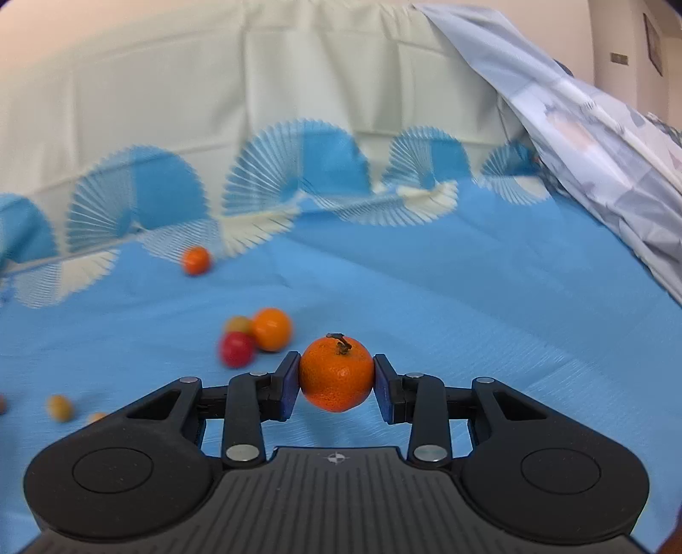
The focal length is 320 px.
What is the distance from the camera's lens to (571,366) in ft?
0.648

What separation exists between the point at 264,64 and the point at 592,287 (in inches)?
23.52

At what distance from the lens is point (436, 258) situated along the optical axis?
38.0 cm

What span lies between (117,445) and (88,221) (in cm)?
53.4

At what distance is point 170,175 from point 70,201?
192 mm

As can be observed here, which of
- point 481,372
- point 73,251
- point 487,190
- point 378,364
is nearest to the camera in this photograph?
point 378,364

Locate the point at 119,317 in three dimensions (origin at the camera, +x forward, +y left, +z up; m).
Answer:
(0.305, 0.251, -0.036)

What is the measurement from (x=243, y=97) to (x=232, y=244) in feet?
0.846

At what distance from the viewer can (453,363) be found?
0.766 ft

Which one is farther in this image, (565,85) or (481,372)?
(565,85)

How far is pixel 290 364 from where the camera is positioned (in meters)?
0.120

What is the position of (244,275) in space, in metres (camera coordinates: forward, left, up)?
(0.363, 0.109, 0.012)

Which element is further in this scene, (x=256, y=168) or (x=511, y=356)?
(x=256, y=168)

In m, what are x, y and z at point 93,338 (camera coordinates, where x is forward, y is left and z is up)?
(0.276, 0.272, -0.058)

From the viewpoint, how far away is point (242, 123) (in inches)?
18.40

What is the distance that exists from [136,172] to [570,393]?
617 millimetres

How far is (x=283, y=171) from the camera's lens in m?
0.513

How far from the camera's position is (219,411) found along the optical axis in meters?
0.087

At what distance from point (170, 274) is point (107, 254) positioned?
15.6 cm

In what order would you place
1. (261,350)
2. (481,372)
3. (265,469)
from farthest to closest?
(261,350) → (481,372) → (265,469)

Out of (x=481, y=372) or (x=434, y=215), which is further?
(x=434, y=215)

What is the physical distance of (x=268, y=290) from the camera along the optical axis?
336mm

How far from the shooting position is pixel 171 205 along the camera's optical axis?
1.526 ft
